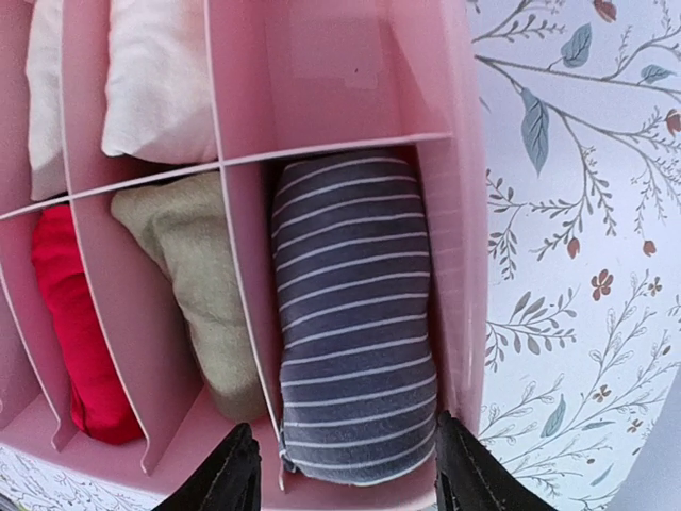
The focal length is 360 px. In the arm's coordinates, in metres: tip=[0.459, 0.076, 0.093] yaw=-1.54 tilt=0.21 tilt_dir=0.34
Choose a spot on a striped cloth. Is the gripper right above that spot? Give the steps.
Striped cloth: at (351, 249)
Spot straight below the gripper: (347, 433)
Error right in the picture: about 0.001 m
Error up in the picture: about 0.049 m
Picture right, in the arm's axes = (cos(yaw), sin(yaw)) = (cos(-1.54), sin(-1.54)) = (0.031, -1.000)
Picture up, in the arm's axes = (-sin(yaw), cos(yaw)) = (1.000, 0.031)
Move = error right * picture right + error up * picture up = 0.001 * (0.031, -1.000) + 0.049 * (1.000, 0.031) = (0.049, 0.001) m
Target = tip + move = (0.459, 0.076) + (0.049, 0.001) = (0.508, 0.077) m
Length of the move = sqrt(0.049^2 + 0.001^2) = 0.049 m
Lined up (within 0.02 m)? 0.049 >= 0.02, so no
